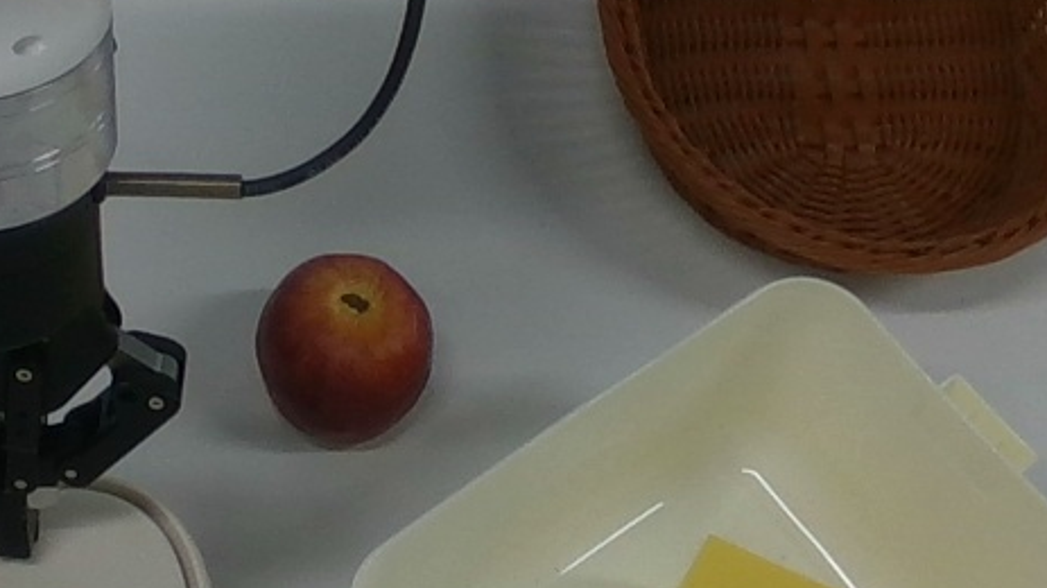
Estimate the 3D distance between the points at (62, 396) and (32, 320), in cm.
5.9
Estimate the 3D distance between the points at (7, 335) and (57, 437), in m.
0.092
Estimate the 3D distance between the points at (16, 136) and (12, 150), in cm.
0.4
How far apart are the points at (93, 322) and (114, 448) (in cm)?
5.6
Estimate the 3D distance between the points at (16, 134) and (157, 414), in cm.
14.0
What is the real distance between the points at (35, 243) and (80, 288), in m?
0.033
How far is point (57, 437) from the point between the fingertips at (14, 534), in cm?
5.6
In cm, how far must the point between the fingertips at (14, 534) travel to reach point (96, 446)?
7.5
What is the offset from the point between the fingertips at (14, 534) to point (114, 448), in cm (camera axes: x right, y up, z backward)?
4.1, 3.3, 5.6
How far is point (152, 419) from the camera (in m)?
0.664
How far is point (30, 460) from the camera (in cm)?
68.3
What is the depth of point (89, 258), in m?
0.616
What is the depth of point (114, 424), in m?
0.668
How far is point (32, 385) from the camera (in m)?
0.646
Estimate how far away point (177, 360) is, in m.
0.671
